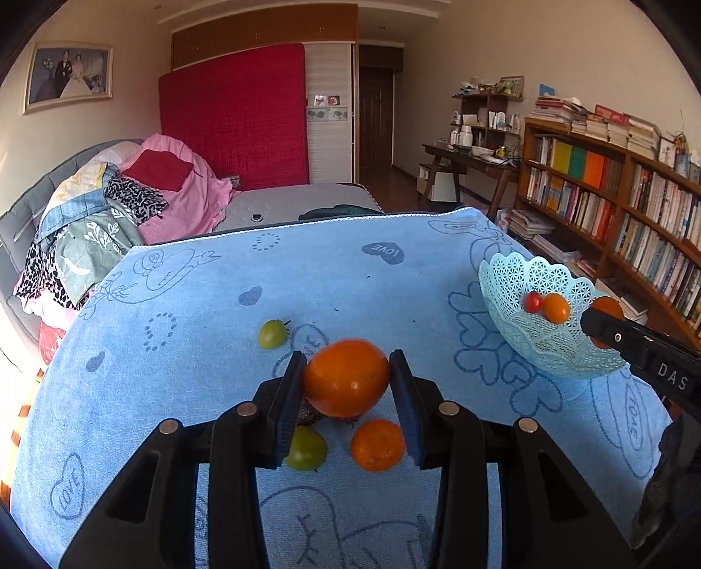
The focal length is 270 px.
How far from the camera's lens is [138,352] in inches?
9.41

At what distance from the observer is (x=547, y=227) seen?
136.5 centimetres

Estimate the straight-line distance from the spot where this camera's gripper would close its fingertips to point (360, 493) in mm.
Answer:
112

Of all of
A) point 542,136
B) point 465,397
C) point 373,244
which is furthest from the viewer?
point 542,136

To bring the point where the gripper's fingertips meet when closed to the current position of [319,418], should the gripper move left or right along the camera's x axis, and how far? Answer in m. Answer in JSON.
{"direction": "left", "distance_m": 0.021}

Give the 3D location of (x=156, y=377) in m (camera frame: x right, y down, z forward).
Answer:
(-0.197, 0.091, 0.215)

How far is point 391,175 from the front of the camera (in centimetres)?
430.6

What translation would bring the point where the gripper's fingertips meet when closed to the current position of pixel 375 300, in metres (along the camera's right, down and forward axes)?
(0.034, -0.021, 0.196)

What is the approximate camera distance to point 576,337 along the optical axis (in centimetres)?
24.6

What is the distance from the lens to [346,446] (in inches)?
7.15

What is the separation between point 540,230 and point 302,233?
1617 mm

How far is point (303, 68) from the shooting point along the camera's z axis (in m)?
2.140

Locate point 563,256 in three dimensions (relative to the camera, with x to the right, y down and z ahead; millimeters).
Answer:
(1240, -189, 1180)

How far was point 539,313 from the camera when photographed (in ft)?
0.935

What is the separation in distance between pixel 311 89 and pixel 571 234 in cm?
300.7

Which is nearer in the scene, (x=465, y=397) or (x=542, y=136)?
(x=465, y=397)

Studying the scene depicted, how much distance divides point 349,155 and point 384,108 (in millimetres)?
2484

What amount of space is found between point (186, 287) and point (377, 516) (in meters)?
0.360

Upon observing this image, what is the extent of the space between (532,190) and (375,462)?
1.894m

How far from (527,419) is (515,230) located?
1.861m

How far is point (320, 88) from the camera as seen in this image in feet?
8.337

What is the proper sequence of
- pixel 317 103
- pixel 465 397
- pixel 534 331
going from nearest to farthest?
pixel 465 397
pixel 534 331
pixel 317 103

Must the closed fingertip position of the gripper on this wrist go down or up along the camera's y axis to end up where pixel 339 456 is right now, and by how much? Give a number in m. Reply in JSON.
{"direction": "down", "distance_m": 0.091}

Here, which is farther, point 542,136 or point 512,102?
point 512,102

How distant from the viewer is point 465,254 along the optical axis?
15.95 inches

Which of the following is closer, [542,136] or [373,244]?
[373,244]

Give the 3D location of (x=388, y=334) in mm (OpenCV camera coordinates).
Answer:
(43, 48, 281)
